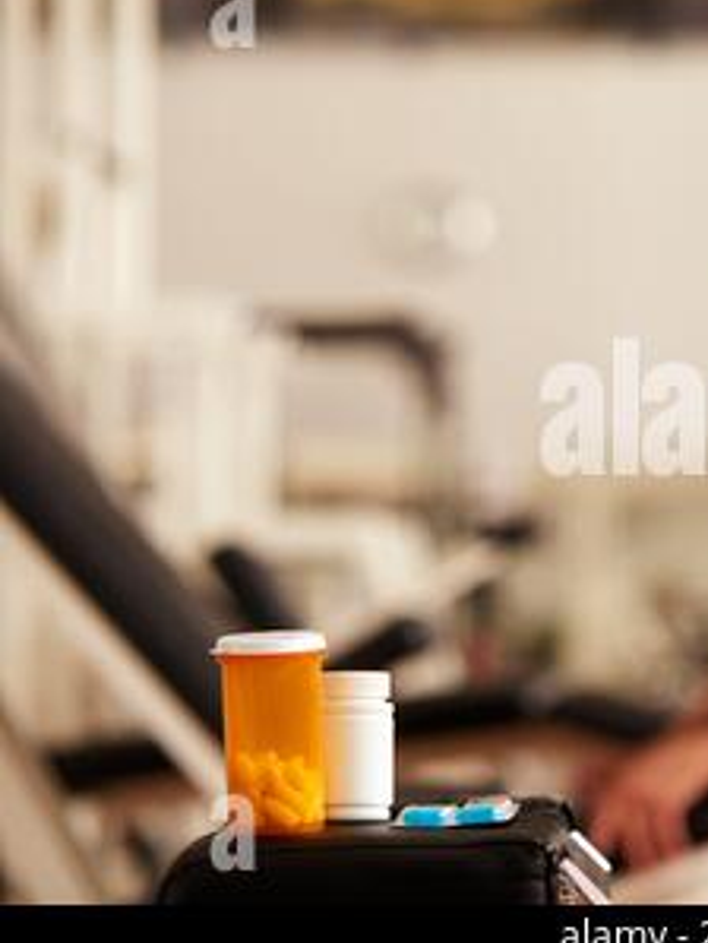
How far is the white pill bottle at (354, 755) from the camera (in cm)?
148.0
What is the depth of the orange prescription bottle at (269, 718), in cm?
145.7
